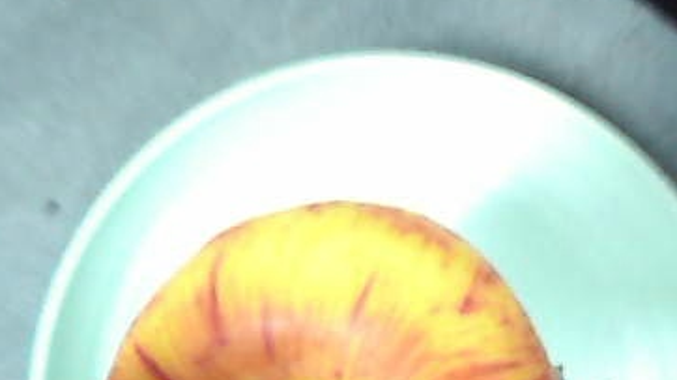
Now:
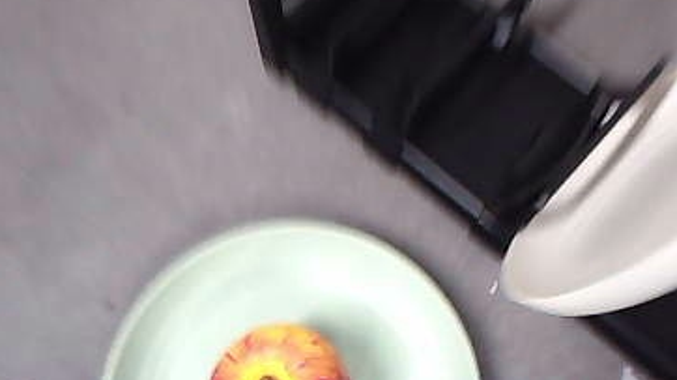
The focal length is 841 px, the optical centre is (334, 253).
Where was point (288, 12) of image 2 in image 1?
out of view
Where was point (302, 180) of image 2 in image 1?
out of view
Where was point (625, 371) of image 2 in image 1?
out of view
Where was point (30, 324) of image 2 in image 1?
out of view
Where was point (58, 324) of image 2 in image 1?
out of view
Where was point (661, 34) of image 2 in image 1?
out of view
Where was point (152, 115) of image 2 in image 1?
out of view
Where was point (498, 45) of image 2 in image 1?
out of view
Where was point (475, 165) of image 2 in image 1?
out of view
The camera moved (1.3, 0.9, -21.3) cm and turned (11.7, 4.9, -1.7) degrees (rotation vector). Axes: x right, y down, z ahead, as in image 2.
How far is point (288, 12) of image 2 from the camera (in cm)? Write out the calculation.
In image 1: out of view, so can't triangulate
Estimated depth: about 47.9 cm
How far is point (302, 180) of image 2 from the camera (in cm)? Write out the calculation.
In image 1: out of view, so can't triangulate
Estimated depth: about 49.7 cm
